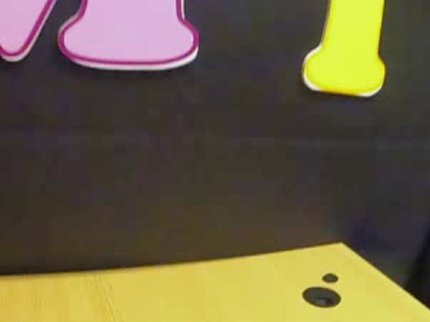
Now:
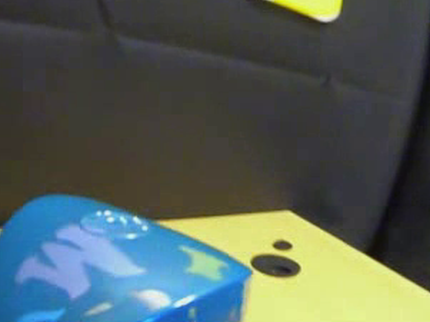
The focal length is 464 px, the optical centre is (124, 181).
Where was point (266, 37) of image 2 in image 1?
[319, 116]
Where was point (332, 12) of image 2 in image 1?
[375, 87]
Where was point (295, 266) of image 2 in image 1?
[336, 297]
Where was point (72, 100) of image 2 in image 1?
[169, 182]
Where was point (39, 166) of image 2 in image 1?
[145, 228]
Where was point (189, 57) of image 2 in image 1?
[257, 142]
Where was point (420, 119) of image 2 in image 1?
out of view
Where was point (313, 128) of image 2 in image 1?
[361, 180]
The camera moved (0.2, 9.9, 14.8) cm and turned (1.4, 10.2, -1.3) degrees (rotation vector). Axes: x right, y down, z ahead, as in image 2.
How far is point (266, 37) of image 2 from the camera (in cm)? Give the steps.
Same point in image 1: (319, 116)
Lens distortion: too large to triangulate
Estimated depth ≈ 45.9 cm
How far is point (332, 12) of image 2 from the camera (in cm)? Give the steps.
Same point in image 1: (375, 87)
Lens distortion: too large to triangulate
Estimated depth ≈ 47.9 cm
